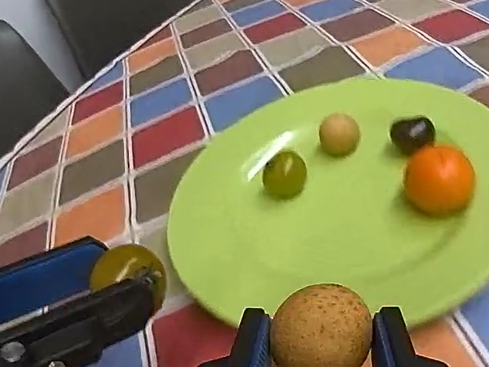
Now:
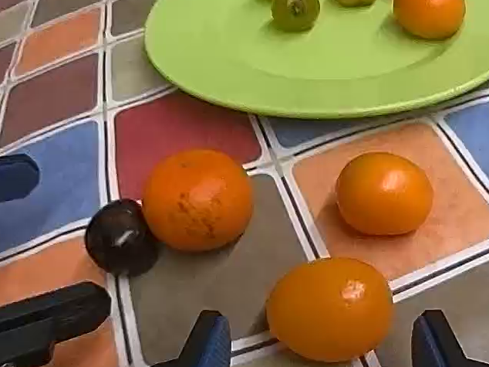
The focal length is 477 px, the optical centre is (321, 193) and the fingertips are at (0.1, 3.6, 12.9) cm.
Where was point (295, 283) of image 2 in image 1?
out of view
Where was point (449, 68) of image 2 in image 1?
[463, 255]
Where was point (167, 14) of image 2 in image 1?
[186, 210]
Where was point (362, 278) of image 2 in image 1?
out of view
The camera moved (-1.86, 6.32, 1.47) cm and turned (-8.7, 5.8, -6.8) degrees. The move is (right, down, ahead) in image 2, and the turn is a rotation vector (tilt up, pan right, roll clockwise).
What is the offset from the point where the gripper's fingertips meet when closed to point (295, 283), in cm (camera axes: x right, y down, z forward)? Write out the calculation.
In image 1: out of view, so can't triangulate
Depth ~ 14.0 cm
Right of the camera = (x - centre x) * depth / focal length = (295 - 321) * 14.0 / 477 = -0.8 cm
Down from the camera = (y - centre y) * depth / focal length = (283 - 193) * 14.0 / 477 = 2.6 cm
From the fingertips = (right, down, depth) - fingertips = (-0.8, 2.6, 14.0) - (0.1, 3.6, 12.9) = (-0.9, -1.0, 1.1) cm
Between the fingers? maybe
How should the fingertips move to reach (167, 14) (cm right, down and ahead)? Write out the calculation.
In image 1: (186, 210)
Lens distortion: too large to triangulate
Depth ~ 26.6 cm
Right of the camera ~ -9.4 cm
Down from the camera ~ -10.9 cm
From the fingertips = (right, down, depth) - fingertips = (-9.4, -10.9, 26.6) - (0.1, 3.6, 12.9) = (-9.5, -14.5, 13.7) cm
Between the fingers? no
